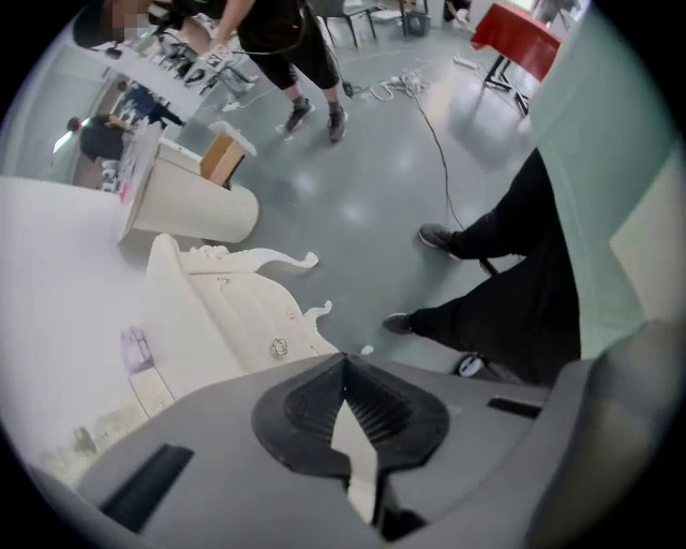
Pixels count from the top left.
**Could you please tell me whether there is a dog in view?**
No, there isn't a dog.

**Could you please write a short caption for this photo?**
A fisheye view from a gripper shows ornate white furniture and several people in a busy indoor workspace.

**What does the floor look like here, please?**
Smooth, shiny and grey-green

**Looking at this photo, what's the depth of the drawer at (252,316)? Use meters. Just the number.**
0.251

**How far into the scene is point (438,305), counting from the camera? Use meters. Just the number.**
0.797

